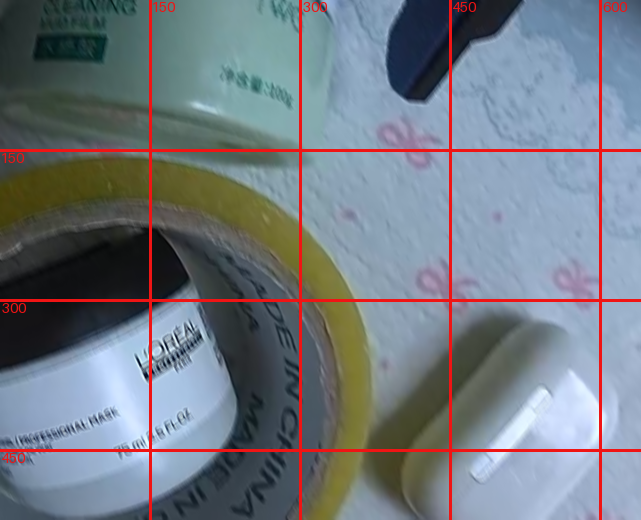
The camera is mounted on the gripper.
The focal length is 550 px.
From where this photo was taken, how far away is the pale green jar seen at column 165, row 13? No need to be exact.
Around 7 centimeters.

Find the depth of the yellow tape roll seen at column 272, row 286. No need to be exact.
Around 10 centimeters.

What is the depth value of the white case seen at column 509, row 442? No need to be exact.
Around 12 centimeters.

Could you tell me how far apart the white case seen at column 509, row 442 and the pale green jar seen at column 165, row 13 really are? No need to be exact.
Around 11 centimeters.

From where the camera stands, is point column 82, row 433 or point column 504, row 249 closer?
Point column 82, row 433.

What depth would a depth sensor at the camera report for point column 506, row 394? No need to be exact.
Around 12 centimeters.

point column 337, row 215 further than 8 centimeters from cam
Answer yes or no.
Yes.

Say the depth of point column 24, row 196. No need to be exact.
Around 7 centimeters.

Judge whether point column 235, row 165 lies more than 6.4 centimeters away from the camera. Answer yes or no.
Yes.

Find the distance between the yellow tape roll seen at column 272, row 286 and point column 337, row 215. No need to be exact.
Around 5 centimeters.

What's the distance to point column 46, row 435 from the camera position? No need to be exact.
Around 9 centimeters.

